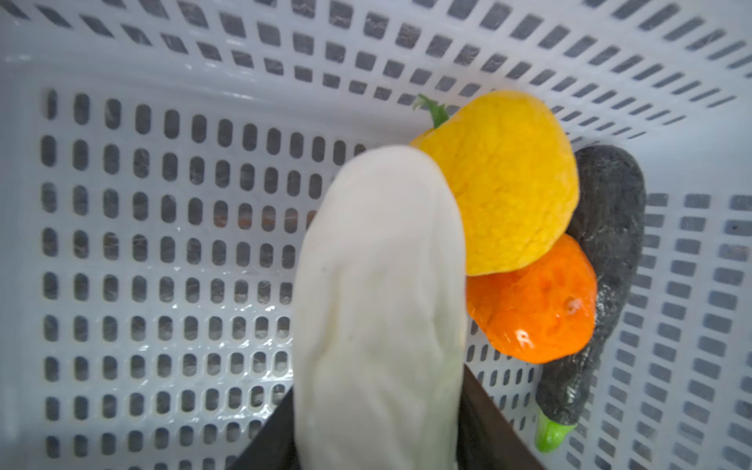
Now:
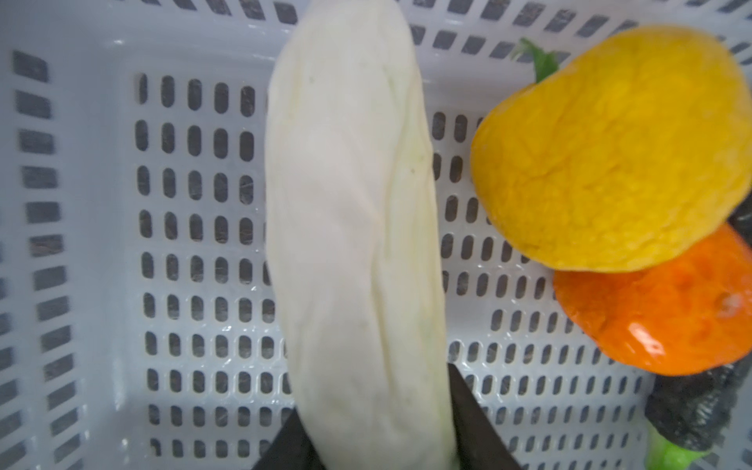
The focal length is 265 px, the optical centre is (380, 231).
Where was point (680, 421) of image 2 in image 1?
[556, 402]
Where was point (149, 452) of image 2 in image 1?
out of view
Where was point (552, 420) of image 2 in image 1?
hidden
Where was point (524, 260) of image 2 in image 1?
hidden
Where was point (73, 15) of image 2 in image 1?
out of view
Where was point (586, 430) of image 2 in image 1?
hidden
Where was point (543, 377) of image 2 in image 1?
hidden
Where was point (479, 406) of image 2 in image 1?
on the gripper
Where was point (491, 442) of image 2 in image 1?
on the gripper
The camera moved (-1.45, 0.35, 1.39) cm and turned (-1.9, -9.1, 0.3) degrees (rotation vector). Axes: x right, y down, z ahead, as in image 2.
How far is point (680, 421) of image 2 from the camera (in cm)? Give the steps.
Same point in image 1: (556, 402)
Lens distortion: small, but non-square pixels can throw off triangulation
Depth: about 12.5 cm
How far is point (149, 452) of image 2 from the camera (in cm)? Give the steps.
Same point in image 1: out of view, so can't triangulate
Depth: about 11.8 cm
